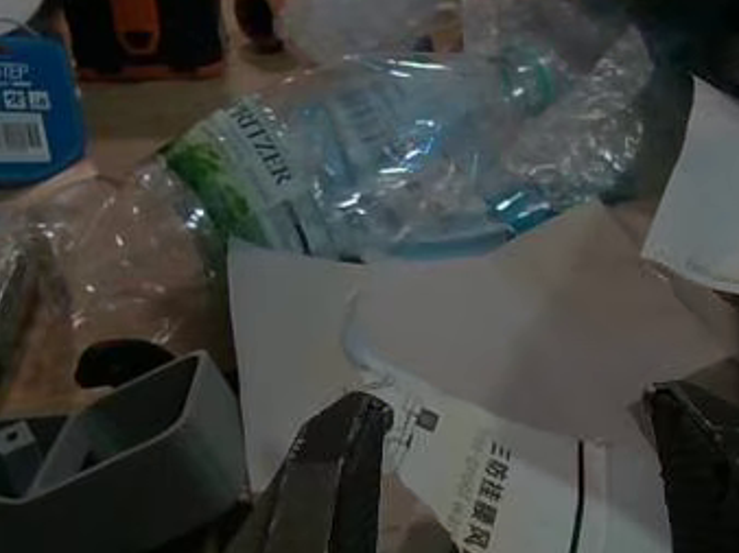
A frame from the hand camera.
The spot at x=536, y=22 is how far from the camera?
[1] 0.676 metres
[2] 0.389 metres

2

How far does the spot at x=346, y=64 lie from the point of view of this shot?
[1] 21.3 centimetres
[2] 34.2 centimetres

2

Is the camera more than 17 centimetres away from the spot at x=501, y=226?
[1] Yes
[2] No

1

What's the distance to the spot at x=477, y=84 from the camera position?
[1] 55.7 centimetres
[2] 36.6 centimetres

2

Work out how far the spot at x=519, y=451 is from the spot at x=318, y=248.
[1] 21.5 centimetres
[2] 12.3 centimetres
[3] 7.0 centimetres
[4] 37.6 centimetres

2

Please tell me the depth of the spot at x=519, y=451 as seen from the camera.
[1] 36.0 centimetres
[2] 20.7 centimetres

2

